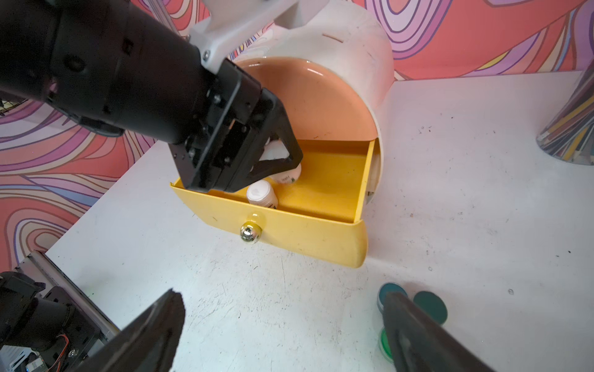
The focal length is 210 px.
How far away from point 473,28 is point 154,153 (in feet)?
2.972

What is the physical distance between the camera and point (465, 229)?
0.970ft

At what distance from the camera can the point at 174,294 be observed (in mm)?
90

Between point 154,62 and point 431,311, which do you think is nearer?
point 154,62

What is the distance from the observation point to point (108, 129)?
12.7 cm

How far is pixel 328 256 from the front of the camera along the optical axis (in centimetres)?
21.0

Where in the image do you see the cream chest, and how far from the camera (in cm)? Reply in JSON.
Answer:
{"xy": [354, 48], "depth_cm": 20.5}

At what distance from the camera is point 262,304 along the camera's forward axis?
1.013ft

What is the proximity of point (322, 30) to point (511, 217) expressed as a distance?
1.128ft

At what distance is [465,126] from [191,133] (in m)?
0.495

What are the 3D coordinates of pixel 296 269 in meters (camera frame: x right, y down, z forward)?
(0.015, 0.123, 0.326)

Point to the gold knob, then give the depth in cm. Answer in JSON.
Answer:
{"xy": [250, 233], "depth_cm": 21.6}

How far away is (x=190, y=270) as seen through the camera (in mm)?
379

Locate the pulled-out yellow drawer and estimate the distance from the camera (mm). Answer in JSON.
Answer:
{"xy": [305, 231], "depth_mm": 190}

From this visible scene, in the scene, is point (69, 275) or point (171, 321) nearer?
point (171, 321)

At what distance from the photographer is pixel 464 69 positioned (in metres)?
0.512

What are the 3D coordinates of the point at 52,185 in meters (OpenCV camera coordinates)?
(-0.628, 0.001, 0.555)

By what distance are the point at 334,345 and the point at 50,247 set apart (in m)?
0.771

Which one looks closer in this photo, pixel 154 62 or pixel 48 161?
pixel 154 62

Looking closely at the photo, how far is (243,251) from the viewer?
1.221 feet
